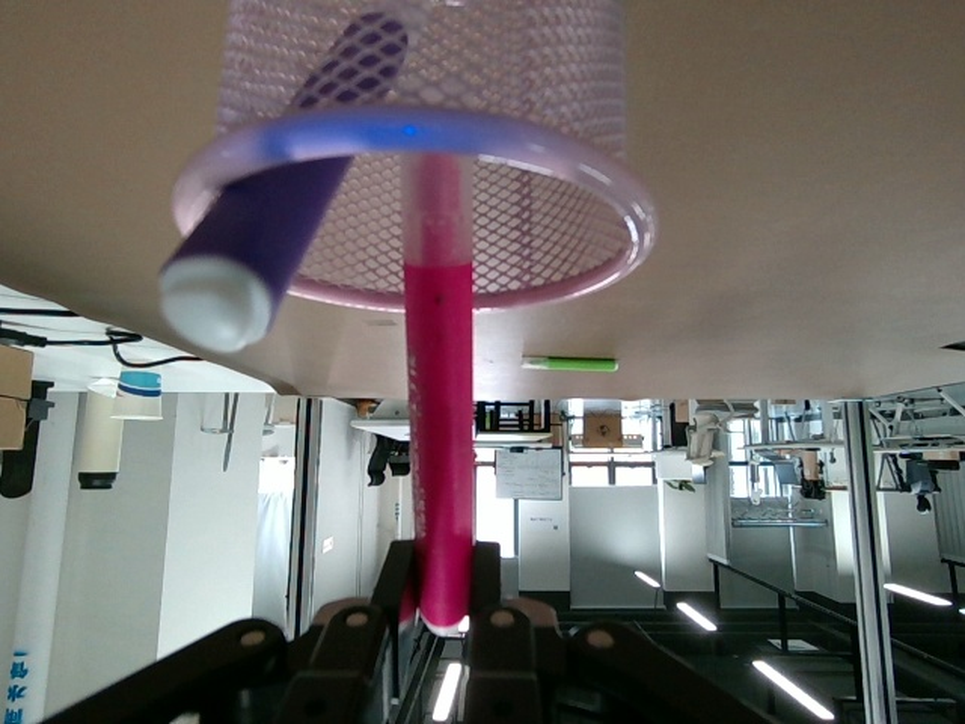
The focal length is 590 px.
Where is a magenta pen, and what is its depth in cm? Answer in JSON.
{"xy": [441, 401], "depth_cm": 12.9}
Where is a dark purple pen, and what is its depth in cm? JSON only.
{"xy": [270, 225], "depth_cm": 8.3}
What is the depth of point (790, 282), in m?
0.459
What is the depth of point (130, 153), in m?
0.272
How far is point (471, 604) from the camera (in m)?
0.128
